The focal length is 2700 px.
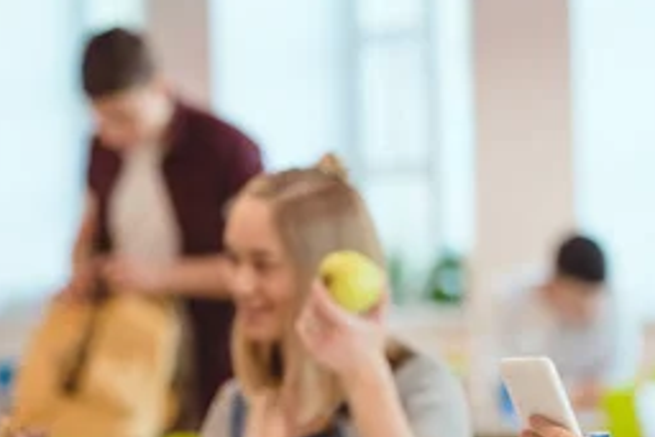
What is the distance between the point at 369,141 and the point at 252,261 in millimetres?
7505

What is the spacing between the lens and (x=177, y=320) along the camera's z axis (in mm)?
6988

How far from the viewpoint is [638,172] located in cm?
998

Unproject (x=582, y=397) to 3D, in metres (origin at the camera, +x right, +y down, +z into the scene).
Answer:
(0.75, 0.53, 7.99)

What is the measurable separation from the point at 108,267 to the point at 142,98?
45cm

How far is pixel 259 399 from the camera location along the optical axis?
446cm

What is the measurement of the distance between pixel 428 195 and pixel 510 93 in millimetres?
1715

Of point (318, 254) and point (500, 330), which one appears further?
point (500, 330)

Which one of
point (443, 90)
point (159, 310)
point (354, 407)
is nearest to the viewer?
point (354, 407)

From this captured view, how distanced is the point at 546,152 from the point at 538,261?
0.40 meters

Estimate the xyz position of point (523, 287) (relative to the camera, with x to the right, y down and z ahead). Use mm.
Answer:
(686, 243, 9513)

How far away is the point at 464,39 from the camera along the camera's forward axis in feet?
37.2

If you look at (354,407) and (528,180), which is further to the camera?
(528,180)

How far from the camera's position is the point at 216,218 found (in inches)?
279

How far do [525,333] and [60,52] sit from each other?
5.90 meters

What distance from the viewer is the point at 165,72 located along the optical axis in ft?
39.4

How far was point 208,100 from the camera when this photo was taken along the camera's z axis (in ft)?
39.2

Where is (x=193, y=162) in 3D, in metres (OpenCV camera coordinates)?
(-0.35, -0.15, 7.08)

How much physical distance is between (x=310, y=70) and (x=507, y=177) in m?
2.36

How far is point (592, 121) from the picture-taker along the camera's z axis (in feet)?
32.5

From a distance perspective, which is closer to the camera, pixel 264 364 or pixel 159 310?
pixel 264 364

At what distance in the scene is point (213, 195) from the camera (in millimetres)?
7080

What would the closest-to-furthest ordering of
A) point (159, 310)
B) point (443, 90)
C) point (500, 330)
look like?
point (159, 310), point (500, 330), point (443, 90)
